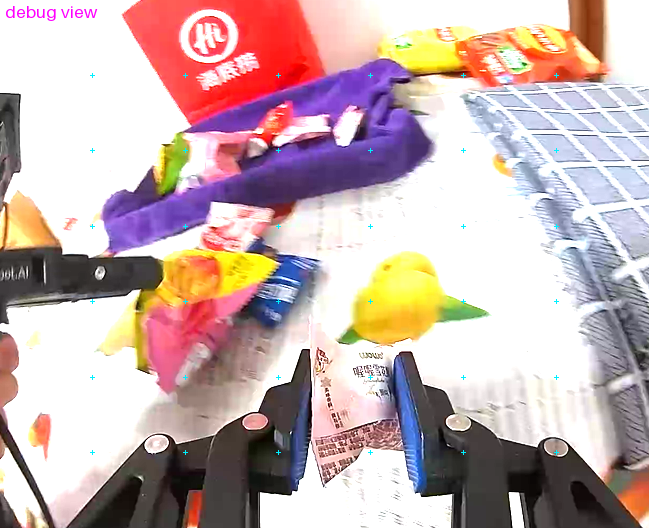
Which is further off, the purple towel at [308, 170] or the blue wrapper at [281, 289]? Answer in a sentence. The purple towel is the farther one.
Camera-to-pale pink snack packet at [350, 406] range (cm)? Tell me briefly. Estimated at 9.7 centimetres.
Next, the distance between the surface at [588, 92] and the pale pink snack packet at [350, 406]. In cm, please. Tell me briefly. Straight line: 36.0 centimetres.
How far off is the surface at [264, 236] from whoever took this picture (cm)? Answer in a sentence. Its depth is about 25.9 centimetres.
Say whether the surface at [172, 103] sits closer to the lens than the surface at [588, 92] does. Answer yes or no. no
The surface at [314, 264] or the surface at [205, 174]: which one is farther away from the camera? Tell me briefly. The surface at [205, 174].
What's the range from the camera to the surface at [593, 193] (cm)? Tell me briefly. Maybe 14.1 centimetres.
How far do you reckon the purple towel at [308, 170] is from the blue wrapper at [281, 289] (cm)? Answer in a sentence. They're about 10.6 centimetres apart.
